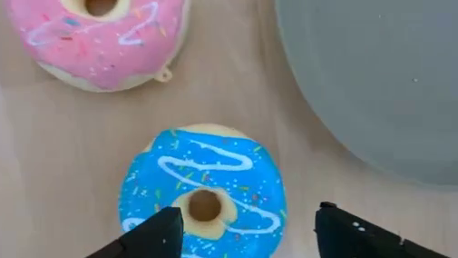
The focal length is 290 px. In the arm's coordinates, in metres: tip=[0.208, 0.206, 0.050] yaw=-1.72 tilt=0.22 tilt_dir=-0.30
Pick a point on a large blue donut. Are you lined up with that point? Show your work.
Large blue donut: at (203, 207)
Going straight down, the gripper lands at: (241, 194)
Offset right in the picture ≈ -0.018 m
Offset up in the picture ≈ -0.010 m
Picture right, in the arm's axes = (cos(yaw), sin(yaw)) = (cos(-1.72), sin(-1.72)) = (-0.149, -0.989)
Picture up, in the arm's axes = (-sin(yaw), cos(yaw)) = (0.989, -0.149)
Move = offset right × picture right + offset up × picture up = -0.018 × (-0.149, -0.989) + (-0.010) × (0.989, -0.149) = (-0.007, 0.019) m
Goal = tip + move = (0.208, 0.206) + (-0.007, 0.019) = (0.201, 0.225) m
Length of the move = √((-0.007)² + 0.019²) = 0.02025 m
Lined up (within 0.02 m)? 0.02025 ≥ 0.02, so no
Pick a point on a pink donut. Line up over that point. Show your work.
Pink donut: at (97, 34)
Going straight down, the gripper lands at: (241, 194)
Offset right in the picture ≈ -0.063 m
Offset up in the picture ≈ 0.070 m
Picture right, in the arm's axes = (cos(yaw), sin(yaw)) = (cos(-1.72), sin(-1.72)) = (-0.149, -0.989)
Picture up, in the arm's axes = (-sin(yaw), cos(yaw)) = (0.989, -0.149)
Move = offset right × picture right + offset up × picture up = -0.063 × (-0.149, -0.989) + 0.070 × (0.989, -0.149) = (0.079, 0.052) m
Goal = tip + move = (0.208, 0.206) + (0.079, 0.052) = (0.287, 0.258) m
Length of the move = √(0.079² + 0.052²) = 0.095 m
Lined up before the move (within 0.02 m)? 0.095 ≥ 0.02, so no
